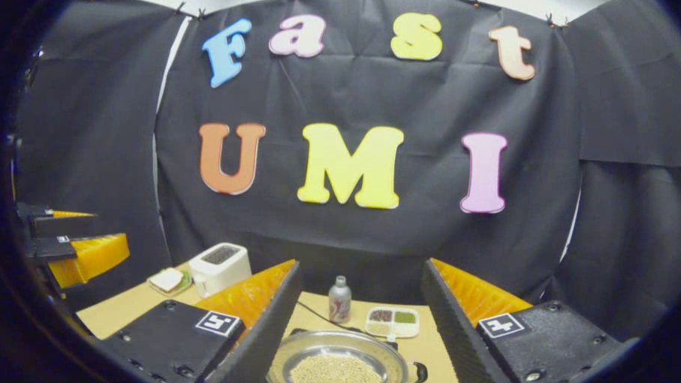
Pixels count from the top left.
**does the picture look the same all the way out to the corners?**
no, dark rounded corners from a fisheye lens

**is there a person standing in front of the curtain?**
no, nobody is standing in front of the curtain.

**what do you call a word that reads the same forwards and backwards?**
it's called a palindrome, like 'level'.

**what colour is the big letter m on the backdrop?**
the letter m is yellow.

**Range to the white toaster near <221, 266>? A rough figure will do.**
It's about 65cm away.

